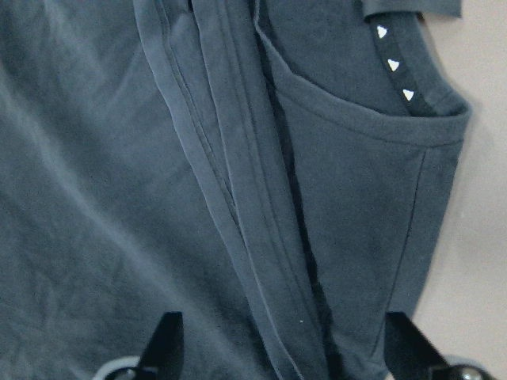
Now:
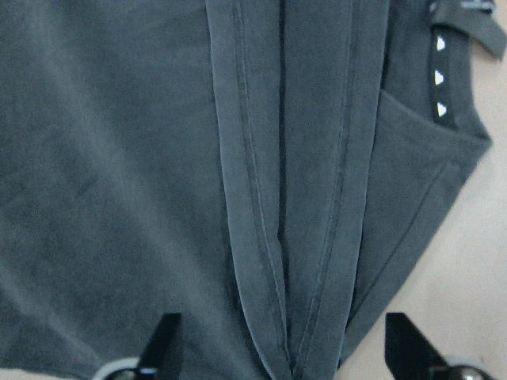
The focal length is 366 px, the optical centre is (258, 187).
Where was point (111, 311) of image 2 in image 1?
out of view
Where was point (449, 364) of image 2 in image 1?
on the gripper
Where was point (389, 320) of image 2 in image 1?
on the gripper
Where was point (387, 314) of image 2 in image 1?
on the gripper
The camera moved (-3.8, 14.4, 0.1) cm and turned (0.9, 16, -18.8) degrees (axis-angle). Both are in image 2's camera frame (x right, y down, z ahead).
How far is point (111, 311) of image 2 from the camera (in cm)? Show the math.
Same point in image 1: out of view, so can't triangulate
Depth: about 22.7 cm
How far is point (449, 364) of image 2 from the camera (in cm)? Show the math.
Same point in image 1: it moves with the camera, so can't triangulate
Depth: about 10.9 cm
